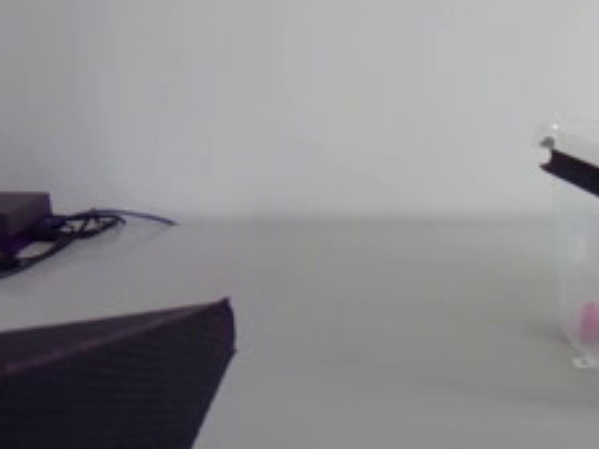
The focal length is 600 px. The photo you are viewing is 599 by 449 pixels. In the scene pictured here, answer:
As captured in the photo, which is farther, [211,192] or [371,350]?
[211,192]

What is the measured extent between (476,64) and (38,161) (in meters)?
0.70

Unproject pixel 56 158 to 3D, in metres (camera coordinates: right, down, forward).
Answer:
(-0.395, -0.095, 0.902)

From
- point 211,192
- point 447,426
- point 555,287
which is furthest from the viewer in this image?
point 211,192

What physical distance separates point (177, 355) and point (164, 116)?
31.33 inches

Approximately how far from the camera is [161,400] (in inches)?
3.34

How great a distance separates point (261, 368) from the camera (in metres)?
0.47

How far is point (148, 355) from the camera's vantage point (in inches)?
3.23

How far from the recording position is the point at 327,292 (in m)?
0.60

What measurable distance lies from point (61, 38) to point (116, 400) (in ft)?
2.93

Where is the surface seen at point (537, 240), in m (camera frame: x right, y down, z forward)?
(0.289, 0.023, 0.687)

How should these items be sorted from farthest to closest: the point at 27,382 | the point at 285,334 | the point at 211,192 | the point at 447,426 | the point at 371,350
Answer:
the point at 211,192
the point at 285,334
the point at 371,350
the point at 447,426
the point at 27,382

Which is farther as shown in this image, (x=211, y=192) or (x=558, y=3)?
(x=211, y=192)

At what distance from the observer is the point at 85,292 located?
632 mm

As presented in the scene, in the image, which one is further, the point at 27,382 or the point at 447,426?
the point at 447,426

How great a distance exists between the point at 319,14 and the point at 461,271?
388mm

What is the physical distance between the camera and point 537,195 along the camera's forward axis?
2.556ft

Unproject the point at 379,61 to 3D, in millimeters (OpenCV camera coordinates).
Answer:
(103, -216, 763)

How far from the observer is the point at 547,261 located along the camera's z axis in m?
0.63

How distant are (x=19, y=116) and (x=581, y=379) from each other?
2.887ft

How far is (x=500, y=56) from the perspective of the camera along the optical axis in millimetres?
730

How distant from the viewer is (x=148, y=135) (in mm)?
859

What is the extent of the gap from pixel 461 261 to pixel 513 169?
204mm
